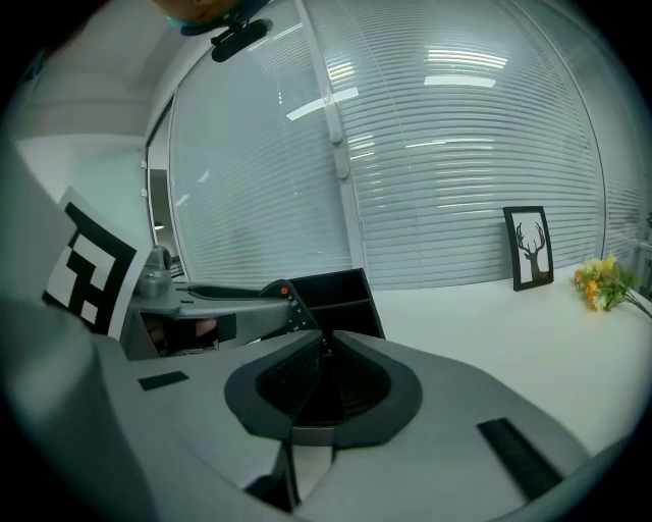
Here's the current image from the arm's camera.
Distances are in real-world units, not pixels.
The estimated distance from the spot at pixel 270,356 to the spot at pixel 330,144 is 476 millimetres.
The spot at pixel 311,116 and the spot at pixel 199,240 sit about 799 millimetres from each other.
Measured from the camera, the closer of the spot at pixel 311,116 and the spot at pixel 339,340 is the spot at pixel 339,340.
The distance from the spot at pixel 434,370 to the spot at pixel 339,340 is 57 millimetres.
